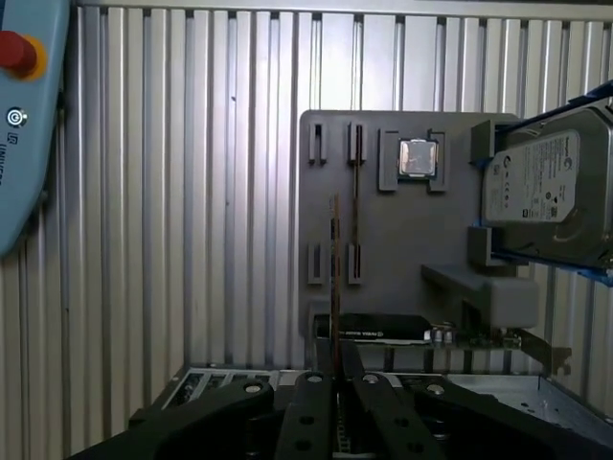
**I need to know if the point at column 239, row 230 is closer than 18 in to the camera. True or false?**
True

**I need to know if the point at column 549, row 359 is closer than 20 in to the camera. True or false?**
True

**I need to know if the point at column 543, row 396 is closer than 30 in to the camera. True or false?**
True

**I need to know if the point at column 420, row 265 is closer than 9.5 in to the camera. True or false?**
False

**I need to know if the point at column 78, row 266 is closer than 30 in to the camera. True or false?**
True

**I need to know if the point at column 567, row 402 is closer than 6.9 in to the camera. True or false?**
False

